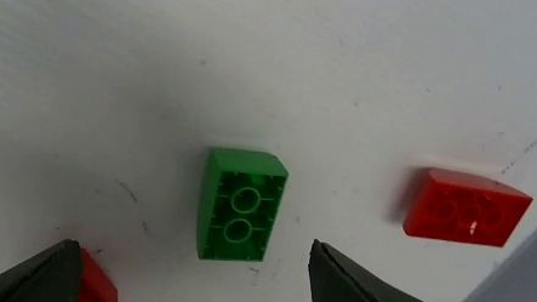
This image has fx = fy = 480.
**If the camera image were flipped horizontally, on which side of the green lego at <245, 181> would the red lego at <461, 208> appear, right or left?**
Left.

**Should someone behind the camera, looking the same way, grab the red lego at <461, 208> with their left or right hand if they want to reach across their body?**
Left.

